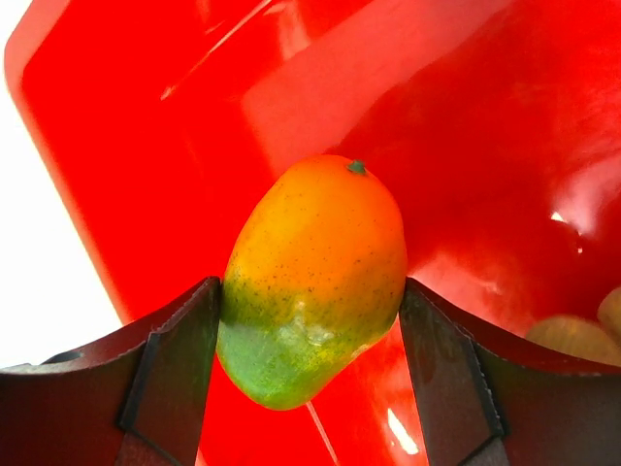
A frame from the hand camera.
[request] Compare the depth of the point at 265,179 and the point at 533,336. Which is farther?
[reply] point at 265,179
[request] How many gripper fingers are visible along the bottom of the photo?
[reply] Two gripper fingers are visible.
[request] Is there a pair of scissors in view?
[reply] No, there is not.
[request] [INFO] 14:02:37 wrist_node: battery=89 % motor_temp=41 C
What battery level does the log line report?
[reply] 89 %
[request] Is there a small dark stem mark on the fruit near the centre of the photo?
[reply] Yes, a small dark stem mark is visible on the fruit.
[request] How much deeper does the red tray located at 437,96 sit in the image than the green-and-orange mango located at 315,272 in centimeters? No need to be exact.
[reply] 4
